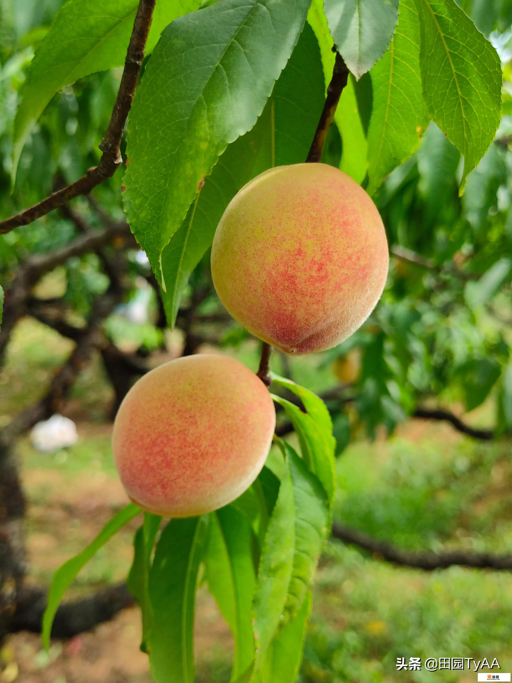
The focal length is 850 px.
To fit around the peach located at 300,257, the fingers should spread seven centimetres.
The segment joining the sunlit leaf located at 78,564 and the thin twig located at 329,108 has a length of twenty-three centimetres.
